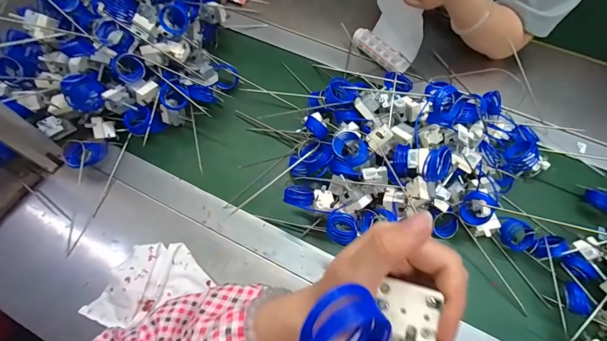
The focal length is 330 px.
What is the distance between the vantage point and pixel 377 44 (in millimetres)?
619

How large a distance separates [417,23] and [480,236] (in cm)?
36.8

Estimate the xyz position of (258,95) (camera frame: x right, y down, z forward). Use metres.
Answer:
(-0.086, -0.147, 0.653)

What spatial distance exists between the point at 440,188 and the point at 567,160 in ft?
0.806

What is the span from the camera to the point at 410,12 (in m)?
0.546

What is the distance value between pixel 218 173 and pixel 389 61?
0.377 m

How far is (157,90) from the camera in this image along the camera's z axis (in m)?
0.566

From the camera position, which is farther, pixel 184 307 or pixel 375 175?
pixel 375 175

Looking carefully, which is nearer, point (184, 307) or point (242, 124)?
point (184, 307)

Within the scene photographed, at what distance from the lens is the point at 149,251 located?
1.538 feet

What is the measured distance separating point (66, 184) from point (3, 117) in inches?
4.79

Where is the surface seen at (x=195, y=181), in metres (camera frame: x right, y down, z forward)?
(-0.189, 0.021, 0.588)

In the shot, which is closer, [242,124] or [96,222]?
[96,222]

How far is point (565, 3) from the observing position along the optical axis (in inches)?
20.38

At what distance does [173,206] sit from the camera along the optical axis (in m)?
0.527

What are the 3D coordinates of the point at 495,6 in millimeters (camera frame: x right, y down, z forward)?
(307, -261, 505)

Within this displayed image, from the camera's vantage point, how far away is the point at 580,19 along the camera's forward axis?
145.5 centimetres

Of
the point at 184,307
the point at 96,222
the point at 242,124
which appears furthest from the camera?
the point at 242,124

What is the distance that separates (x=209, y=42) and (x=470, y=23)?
0.490 m

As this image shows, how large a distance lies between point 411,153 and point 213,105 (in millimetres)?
365

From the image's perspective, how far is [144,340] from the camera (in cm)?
27.9

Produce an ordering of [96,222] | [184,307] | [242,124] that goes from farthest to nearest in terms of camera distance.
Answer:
[242,124], [96,222], [184,307]

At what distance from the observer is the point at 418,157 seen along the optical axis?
0.442 meters
